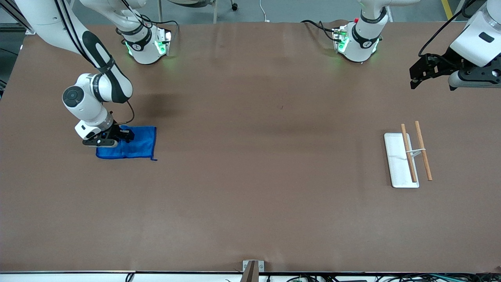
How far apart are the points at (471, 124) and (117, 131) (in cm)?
154.8
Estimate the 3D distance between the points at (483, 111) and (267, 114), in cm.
99.7
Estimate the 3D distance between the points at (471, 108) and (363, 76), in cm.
50.1
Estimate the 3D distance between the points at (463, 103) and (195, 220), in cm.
133.4
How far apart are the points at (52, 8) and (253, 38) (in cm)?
87.8
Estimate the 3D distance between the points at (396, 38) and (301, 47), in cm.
50.3
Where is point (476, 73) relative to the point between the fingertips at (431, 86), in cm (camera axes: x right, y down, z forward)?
6.1, -1.6, -5.7
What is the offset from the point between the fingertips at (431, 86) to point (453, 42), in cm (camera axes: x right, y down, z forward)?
-9.2, -3.6, -18.6
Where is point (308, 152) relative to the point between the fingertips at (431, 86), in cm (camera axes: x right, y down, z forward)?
-19.3, 18.7, 48.8
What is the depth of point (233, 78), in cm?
125.6
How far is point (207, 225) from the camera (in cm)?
102.6
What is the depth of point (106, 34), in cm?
137.4
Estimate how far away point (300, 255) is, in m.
0.979
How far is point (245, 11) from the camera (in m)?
2.525
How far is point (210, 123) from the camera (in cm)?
118.6
